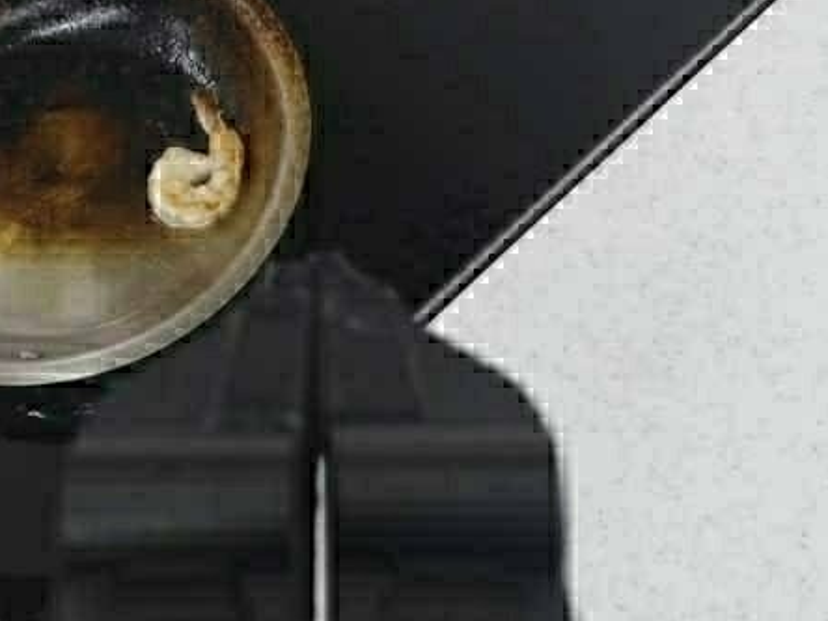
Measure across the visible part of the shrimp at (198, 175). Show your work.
Real size ≈ 4.8 cm
Opposite edges: (169, 227), (227, 125)
Size in the image = sqrt((227 - 169)^2 + (227 - 125)^2) = 117 px
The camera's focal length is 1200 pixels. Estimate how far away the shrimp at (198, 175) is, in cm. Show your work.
Distance = focal length * real size / size in the image = 1200 * 4.8 / 117 = 49.2 cm
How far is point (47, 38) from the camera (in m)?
0.503
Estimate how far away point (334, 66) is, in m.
0.501
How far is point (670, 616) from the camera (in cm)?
40.2
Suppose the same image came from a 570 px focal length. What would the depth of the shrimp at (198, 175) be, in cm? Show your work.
Distance = focal length * real size / size in the image = 570 * 4.8 / 117 = 23.4 cm
